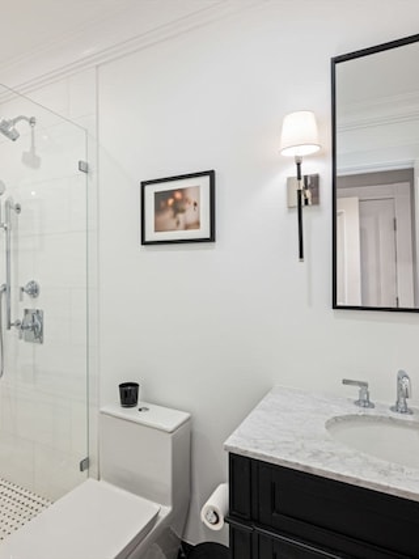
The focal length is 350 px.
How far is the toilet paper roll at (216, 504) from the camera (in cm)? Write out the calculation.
Endpoints: (225, 482), (211, 530)
Real size ≈ 15.9 cm
Apparent size = √((225 − 211)² + (530 − 482)²) = 50 px
Distance from the camera = focal length × real size ÷ apparent size = 350 × 15.9 ÷ 50 = 111.3 cm
